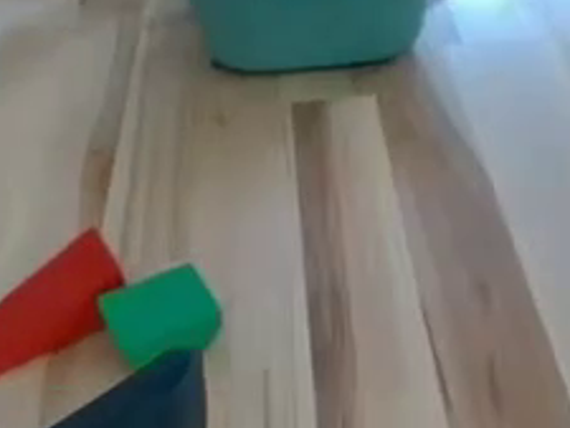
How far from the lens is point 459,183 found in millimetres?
376

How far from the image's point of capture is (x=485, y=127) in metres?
0.41

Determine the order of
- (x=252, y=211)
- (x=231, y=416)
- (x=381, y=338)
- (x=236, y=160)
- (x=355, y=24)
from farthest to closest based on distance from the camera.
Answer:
(x=355, y=24), (x=236, y=160), (x=252, y=211), (x=381, y=338), (x=231, y=416)

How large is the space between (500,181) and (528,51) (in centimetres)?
12.0

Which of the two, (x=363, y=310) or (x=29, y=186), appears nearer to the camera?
(x=363, y=310)

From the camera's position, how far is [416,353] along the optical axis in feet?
0.99

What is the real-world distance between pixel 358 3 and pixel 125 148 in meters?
0.14

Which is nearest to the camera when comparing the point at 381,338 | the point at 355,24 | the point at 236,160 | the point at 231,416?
the point at 231,416

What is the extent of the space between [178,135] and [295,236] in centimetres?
10.0

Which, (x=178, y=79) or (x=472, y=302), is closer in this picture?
(x=472, y=302)

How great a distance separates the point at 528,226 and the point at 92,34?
0.977ft

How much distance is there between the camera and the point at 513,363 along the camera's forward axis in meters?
0.30

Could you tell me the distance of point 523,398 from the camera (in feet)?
0.93

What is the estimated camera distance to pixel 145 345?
0.968ft

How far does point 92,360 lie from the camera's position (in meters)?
0.31

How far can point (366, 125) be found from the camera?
0.42m

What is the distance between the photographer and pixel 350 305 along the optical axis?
0.32 m

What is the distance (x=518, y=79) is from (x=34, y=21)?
302 mm

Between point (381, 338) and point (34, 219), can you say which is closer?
point (381, 338)

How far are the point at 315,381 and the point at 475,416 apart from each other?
58 millimetres

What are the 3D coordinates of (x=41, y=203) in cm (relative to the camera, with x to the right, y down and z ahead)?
(-11.2, -0.4, 38.8)

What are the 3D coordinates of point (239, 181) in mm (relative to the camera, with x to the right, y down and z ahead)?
(-21, -15, 390)

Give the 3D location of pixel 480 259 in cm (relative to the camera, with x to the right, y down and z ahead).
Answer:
(8.1, 1.9, 33.7)
